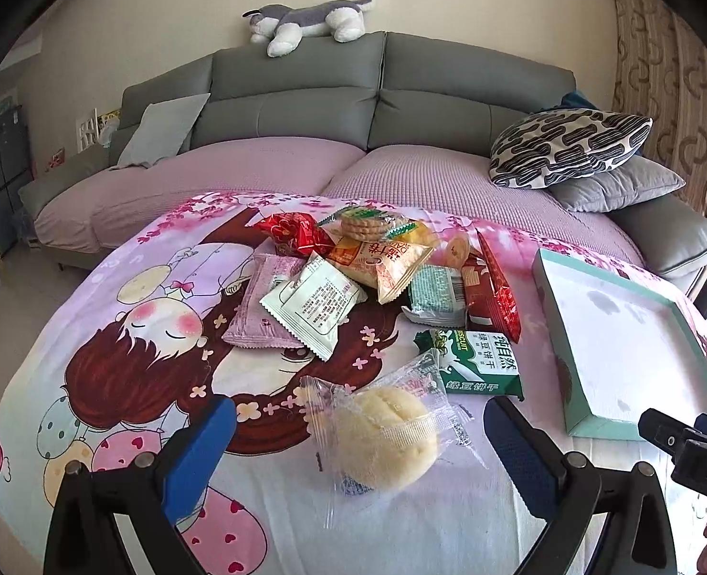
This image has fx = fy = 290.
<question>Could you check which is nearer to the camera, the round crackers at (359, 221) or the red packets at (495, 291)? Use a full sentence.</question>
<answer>Of the round crackers at (359, 221) and the red packets at (495, 291), the lower depth value goes to the red packets.</answer>
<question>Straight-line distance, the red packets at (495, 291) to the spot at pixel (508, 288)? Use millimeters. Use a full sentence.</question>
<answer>Measured in 3D, the distance from the red packets at (495, 291) to the spot at pixel (508, 288) is 11 millimeters.</answer>
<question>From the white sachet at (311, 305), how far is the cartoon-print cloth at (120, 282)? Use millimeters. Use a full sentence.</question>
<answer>The real-world distance between the white sachet at (311, 305) and the cartoon-print cloth at (120, 282) is approximately 244 millimeters.</answer>
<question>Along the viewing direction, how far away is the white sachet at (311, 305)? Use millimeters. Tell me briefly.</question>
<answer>The white sachet at (311, 305) sits 214 millimeters from the camera.</answer>
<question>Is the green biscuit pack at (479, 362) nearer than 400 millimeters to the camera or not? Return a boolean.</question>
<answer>true</answer>
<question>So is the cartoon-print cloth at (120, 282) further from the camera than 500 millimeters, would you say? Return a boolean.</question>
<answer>false</answer>
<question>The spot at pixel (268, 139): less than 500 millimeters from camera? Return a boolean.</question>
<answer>false</answer>
